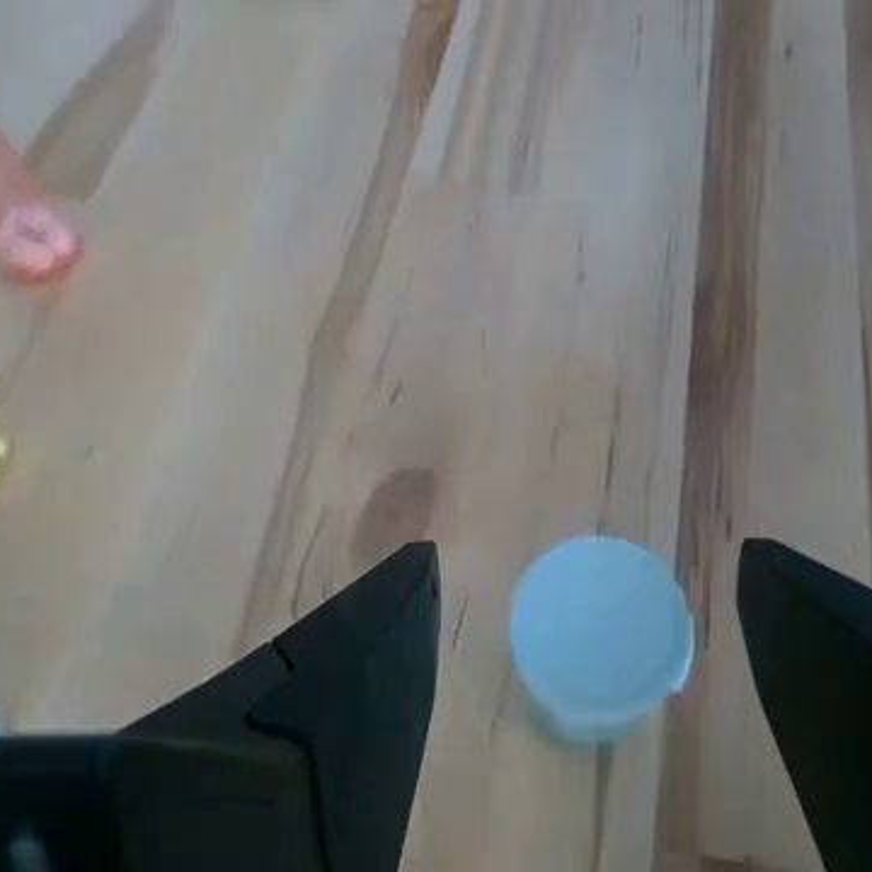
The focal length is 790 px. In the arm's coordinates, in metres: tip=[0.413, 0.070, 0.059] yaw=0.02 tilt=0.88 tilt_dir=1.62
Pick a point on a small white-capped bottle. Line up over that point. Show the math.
Small white-capped bottle: pixel (599, 635)
Spot straight below the gripper: (600, 588)
Error right in the picture ≈ -0.001 m
Error up in the picture ≈ -0.006 m
Picture right, in the arm's axes = (cos(yaw), sin(yaw)) = (cos(0.02), sin(0.02)) = (1.000, 0.020)
Picture up, in the arm's axes = (-sin(yaw), cos(yaw)) = (-0.020, 1.000)
Move = error right · picture right + error up · picture up = -0.001 · (1.000, 0.020) + (-0.006) · (-0.020, 1.000) = (-0.001, -0.006) m
Target = tip + move = (0.413, 0.070) + (-0.001, -0.006) = (0.412, 0.064) m
Length of the move = √((-0.001)² + (-0.006)²) = 0.006 m
Lined up to begin with (within 0.02 m)? 0.006 < 0.02, so yes
